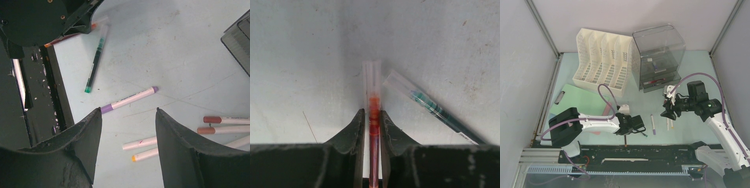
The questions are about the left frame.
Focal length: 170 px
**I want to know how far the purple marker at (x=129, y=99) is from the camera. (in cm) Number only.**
33.0

